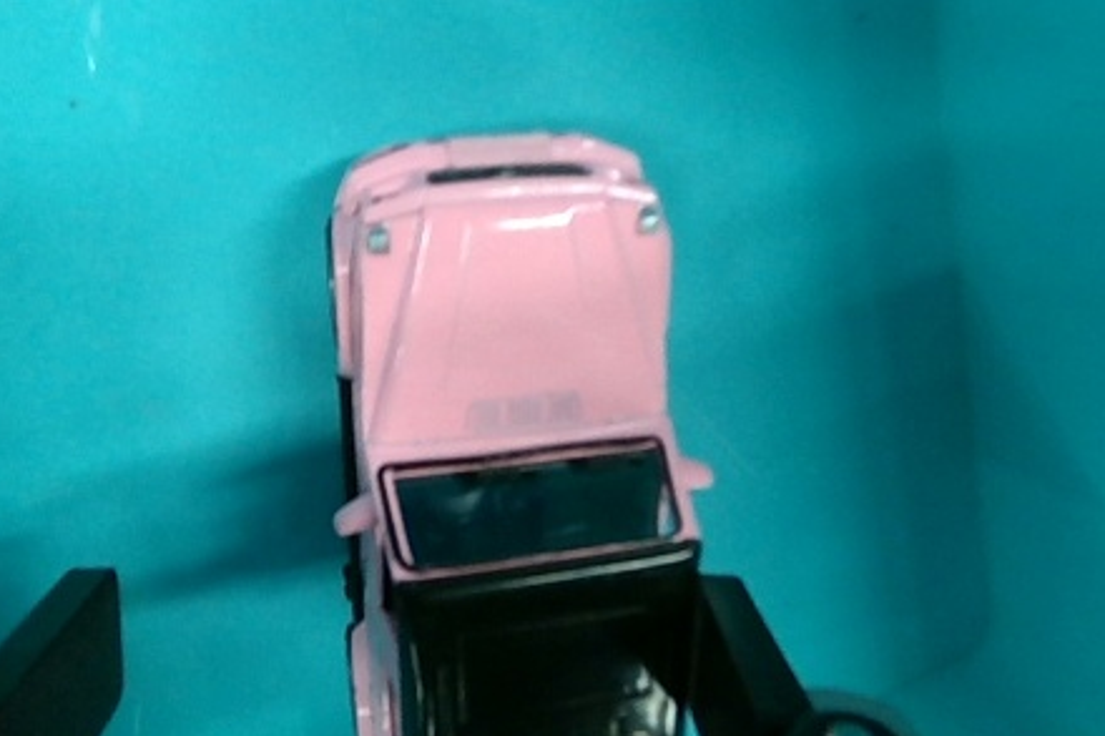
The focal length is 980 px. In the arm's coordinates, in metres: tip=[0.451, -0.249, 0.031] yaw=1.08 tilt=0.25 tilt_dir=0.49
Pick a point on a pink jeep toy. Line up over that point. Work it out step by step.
Pink jeep toy: pixel (518, 513)
Where the gripper would land: (413, 596)
Error right in the image ≈ 0.012 m
Error up in the image ≈ 0.027 m
Image right, in the arm's axes = (cos(yaw), sin(yaw)) = (cos(1.08), sin(1.08)) = (0.471, 0.882)
Image up, in the arm's axes = (-sin(yaw), cos(yaw)) = (-0.882, 0.471)
Move = error right · image right + error up · image up = 0.012 · (0.471, 0.882) + 0.027 · (-0.882, 0.471) = (-0.018, 0.023) m
New position = tip + move = (0.451, -0.249) + (-0.018, 0.023) = (0.433, -0.226) m
Distance to move = √((-0.018)² + 0.023²) = 0.029 m
Lined up to begin with (within 0.02 m)? 0.029 ≥ 0.02, so no
